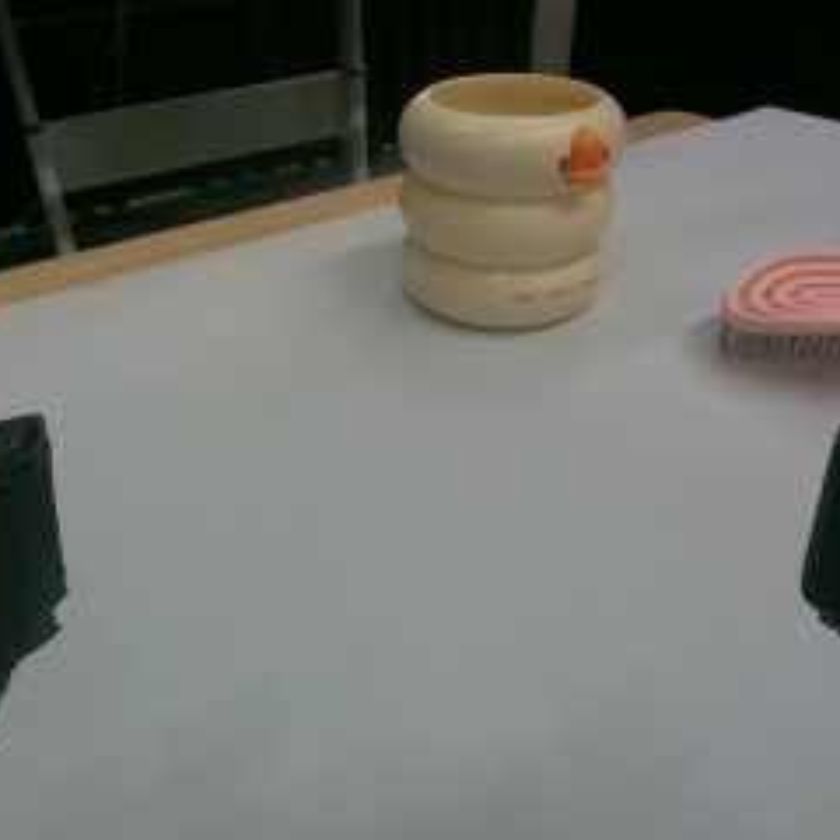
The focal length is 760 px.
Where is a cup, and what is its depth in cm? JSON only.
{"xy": [512, 138], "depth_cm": 31.4}
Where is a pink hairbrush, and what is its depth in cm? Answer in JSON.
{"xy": [831, 313], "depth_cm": 31.1}
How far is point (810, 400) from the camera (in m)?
0.316
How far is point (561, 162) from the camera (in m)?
0.315
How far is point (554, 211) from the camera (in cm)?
33.1
